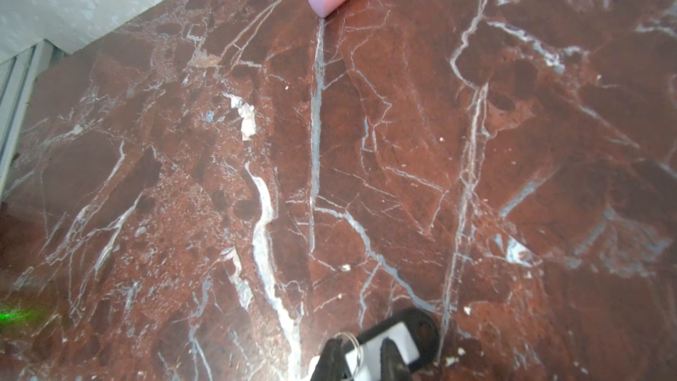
(1) What's the z-distance of the black-and-white key @ (x=409, y=347) from the camera? Measure in millimeters. Just the number.
Solution: 110
(2) Find the left/right offset of the black-and-white key @ (x=409, y=347) relative to the tips of the gripper. Measure in millimeters. Just the number. Use signs: + is right.
Solution: 23
